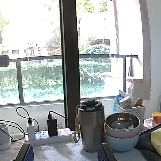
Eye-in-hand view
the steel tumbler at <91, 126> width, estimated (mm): 102
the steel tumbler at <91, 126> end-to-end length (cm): 18
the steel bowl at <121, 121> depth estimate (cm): 54
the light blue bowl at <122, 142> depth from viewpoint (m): 0.48
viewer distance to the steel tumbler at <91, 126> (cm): 51
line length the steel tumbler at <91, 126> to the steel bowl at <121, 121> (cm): 11
